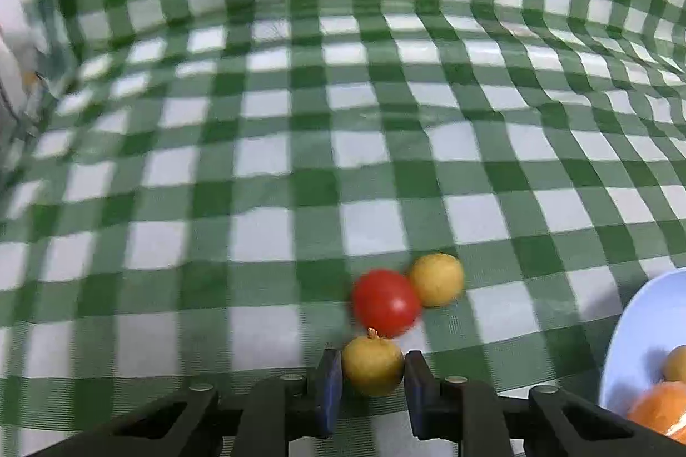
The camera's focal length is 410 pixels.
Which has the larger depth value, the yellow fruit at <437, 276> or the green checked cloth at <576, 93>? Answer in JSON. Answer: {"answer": "green checked cloth"}
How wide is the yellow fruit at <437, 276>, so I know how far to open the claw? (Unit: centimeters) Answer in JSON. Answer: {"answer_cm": 2.7}
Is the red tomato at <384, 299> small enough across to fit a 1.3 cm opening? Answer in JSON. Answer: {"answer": false}
